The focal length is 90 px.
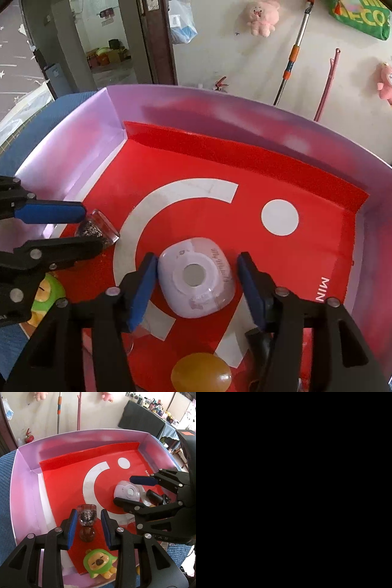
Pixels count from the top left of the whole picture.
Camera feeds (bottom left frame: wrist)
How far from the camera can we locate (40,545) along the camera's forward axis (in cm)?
5.8

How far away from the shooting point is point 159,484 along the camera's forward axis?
142 mm

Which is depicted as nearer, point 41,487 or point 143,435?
point 41,487

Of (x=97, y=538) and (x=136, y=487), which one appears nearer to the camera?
(x=97, y=538)

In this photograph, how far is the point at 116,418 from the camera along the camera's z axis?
1.101 metres

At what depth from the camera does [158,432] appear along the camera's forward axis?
75.9 cm

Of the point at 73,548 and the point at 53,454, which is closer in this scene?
the point at 73,548

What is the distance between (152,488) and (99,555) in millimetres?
186

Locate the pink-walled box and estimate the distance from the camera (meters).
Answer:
[26,482], 0.123 meters

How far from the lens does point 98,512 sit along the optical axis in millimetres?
155

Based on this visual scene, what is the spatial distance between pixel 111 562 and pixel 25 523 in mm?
124

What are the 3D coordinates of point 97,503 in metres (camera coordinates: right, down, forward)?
(0.000, 0.023, 0.162)

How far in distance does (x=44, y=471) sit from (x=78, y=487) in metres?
0.077

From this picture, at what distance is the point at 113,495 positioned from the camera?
173 mm

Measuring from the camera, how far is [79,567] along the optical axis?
0.109 m

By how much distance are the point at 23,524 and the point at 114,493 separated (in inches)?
5.83

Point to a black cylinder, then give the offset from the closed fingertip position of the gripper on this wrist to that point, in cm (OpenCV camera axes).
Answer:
[154, 496], offset (13.6, -1.9, 4.4)

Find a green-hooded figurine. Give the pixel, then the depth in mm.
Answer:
[99, 562], 90 mm

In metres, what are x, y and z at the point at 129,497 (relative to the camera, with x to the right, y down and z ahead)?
(0.053, 0.013, 0.152)

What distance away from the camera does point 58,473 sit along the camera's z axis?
0.166 metres
